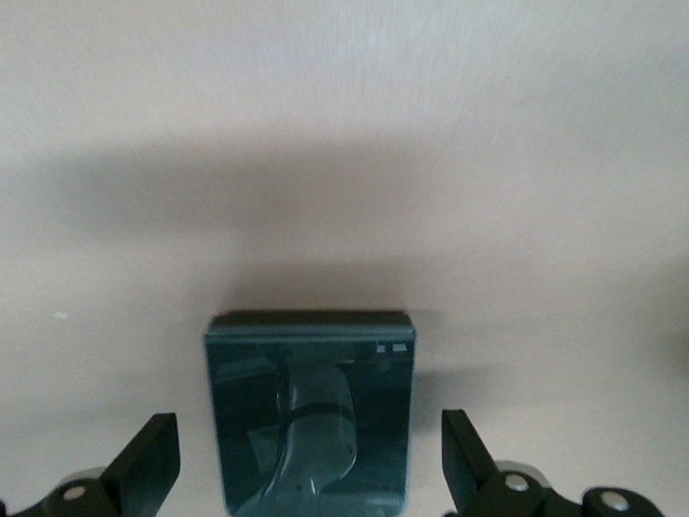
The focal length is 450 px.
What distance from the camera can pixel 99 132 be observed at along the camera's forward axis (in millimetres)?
139

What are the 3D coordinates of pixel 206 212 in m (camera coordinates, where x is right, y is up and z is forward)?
(-0.046, 0.015, 0.148)

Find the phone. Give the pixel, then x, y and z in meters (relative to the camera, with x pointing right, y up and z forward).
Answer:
[308, 372], at (-0.012, -0.038, 0.150)

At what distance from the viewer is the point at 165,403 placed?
0.171 metres

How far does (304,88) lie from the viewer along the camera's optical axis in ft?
0.449

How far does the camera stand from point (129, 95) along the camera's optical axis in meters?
0.136

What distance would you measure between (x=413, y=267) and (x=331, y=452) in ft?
0.237

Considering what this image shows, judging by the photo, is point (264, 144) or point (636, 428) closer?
point (264, 144)

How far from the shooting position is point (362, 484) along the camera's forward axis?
164 mm

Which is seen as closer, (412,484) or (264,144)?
(264,144)

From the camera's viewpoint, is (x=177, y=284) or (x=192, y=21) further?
(x=177, y=284)

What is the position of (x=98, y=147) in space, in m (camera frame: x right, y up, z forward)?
(-0.078, 0.036, 0.141)

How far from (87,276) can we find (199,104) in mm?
72

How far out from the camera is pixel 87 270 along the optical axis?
0.503 ft

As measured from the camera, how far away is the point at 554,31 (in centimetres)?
13.4

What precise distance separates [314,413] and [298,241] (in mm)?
60

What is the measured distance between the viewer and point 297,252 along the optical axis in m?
0.153

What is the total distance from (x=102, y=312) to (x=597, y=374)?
0.611 ft
